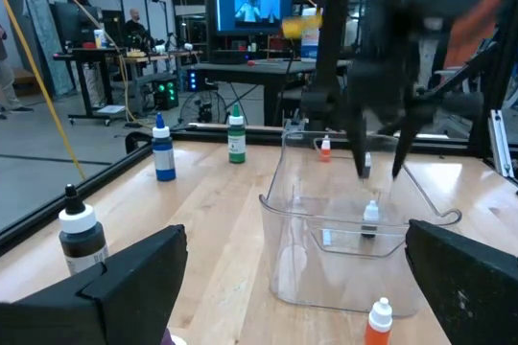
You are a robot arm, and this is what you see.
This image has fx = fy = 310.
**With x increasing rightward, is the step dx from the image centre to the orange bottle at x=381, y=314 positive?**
yes

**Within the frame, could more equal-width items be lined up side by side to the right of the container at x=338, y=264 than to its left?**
no

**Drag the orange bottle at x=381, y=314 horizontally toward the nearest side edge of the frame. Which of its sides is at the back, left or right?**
left

